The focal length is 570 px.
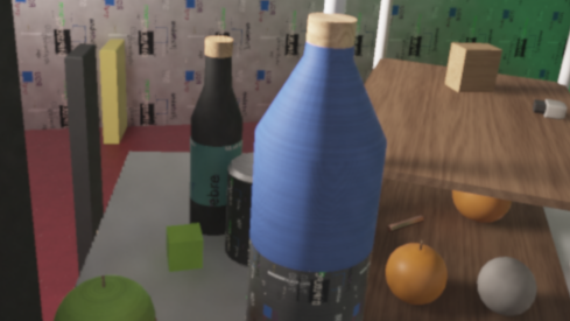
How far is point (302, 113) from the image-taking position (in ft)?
1.122

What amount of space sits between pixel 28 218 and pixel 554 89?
2.632 ft

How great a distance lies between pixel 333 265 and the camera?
1.212 feet

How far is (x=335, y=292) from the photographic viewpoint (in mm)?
379

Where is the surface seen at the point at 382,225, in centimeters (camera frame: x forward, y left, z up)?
(71.7, -12.5, -8.2)

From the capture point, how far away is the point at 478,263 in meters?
0.652

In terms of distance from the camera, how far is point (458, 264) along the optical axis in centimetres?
64.8

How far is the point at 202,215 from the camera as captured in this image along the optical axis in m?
0.680

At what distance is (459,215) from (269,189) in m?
0.466

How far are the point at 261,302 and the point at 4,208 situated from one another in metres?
0.556

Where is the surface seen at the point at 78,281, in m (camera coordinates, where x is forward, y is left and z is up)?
(0.598, 0.207, -0.121)

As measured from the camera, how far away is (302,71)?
34.8cm

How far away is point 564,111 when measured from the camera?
61.2cm

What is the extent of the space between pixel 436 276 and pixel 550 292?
15.6 centimetres

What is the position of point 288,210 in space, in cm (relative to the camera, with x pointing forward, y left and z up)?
(35.6, -0.3, -3.1)

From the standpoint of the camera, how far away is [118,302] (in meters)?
0.465
